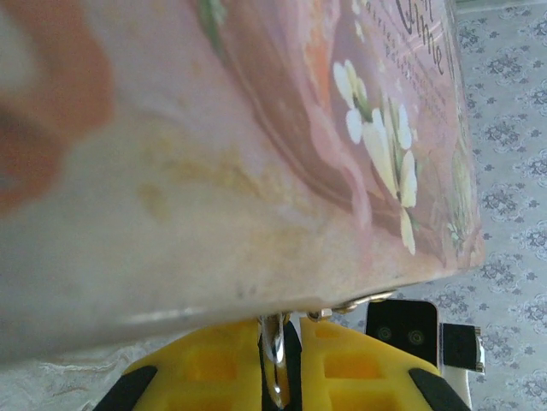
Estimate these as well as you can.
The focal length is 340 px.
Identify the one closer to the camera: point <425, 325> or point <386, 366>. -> point <386, 366>
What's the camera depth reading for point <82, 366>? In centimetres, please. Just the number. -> 15.2
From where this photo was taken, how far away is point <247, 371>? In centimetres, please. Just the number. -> 6.2
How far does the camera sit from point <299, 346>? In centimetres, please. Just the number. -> 7.1
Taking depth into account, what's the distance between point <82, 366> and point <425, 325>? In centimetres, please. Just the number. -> 17.8
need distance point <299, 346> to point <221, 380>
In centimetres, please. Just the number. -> 1.8
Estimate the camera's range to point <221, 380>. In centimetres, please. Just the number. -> 6.1
